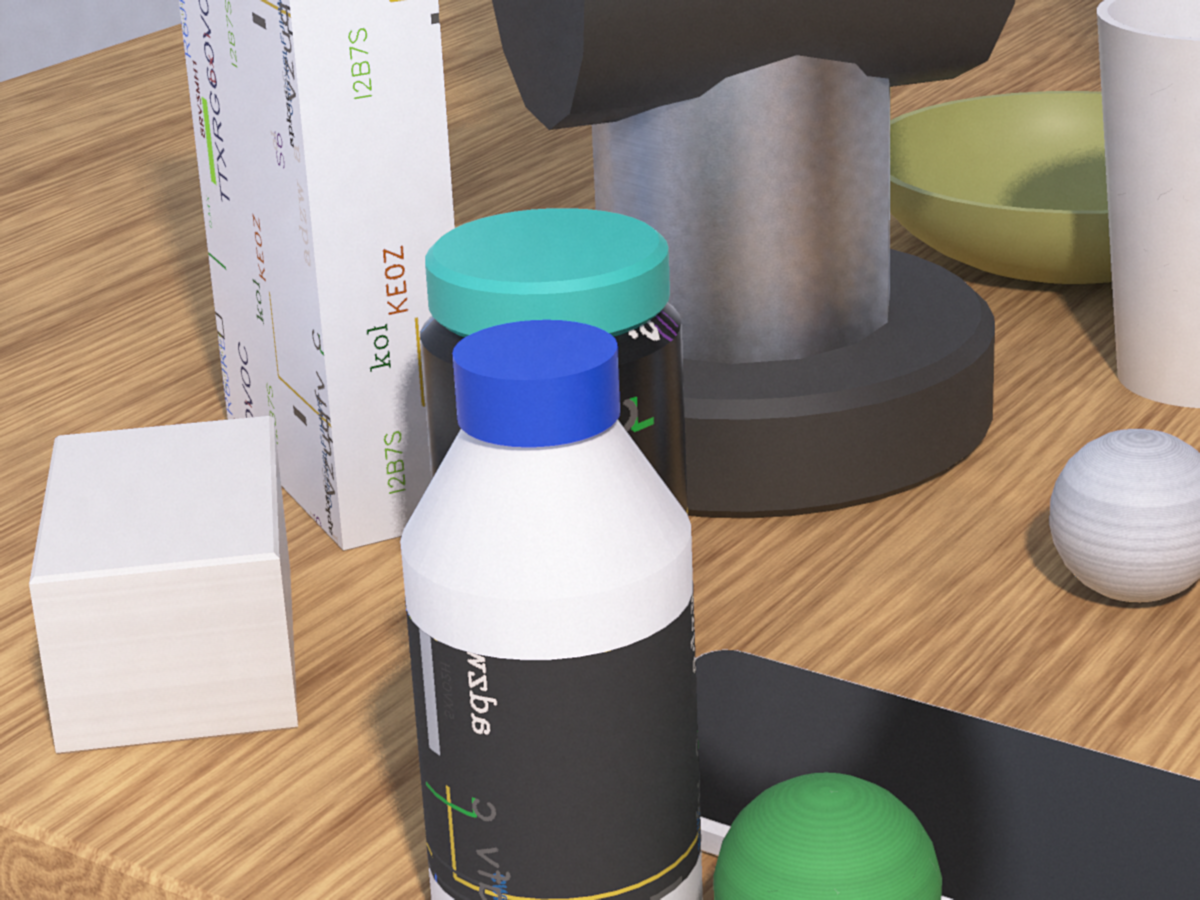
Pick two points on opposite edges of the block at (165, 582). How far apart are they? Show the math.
Actual span ≈ 5.7 cm
Opposite edges: (32, 597), (289, 570)
Span in the image = √((289 - 32)² + (597 - 570)²) = 258 px
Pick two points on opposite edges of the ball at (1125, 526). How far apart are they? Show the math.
Actual span ≈ 4.1 cm
Opposite edges: (1125, 430), (1125, 600)
Span in the image = 600 - 430 = 170 px
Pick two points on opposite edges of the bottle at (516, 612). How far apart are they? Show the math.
Actual span ≈ 5.3 cm
Opposite edges: (407, 616), (693, 607)
Span in the image = √((693 - 407)² + (616 - 607)²) = 286 px
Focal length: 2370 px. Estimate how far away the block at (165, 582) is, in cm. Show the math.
Depth = focal length · actual span / span in the image = 2370 · 5.7 / 258 = 52.4 cm
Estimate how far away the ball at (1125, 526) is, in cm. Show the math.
Depth = focal length · actual span / span in the image = 2370 · 4.1 / 170 = 57.2 cm
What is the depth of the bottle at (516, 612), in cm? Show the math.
Depth = focal length · actual span / span in the image = 2370 · 5.3 / 286 = 43.9 cm
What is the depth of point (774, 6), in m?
0.604
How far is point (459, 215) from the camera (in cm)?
89.8
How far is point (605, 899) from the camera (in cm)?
44.9
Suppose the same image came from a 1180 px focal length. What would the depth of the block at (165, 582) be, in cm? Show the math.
Depth = focal length · actual span / span in the image = 1180 · 5.7 / 258 = 26.1 cm
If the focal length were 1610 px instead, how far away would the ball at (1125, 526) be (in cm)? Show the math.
Depth = focal length · actual span / span in the image = 1610 · 4.1 / 170 = 38.8 cm
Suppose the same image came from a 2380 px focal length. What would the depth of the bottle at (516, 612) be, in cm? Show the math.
Depth = focal length · actual span / span in the image = 2380 · 5.3 / 286 = 44.1 cm
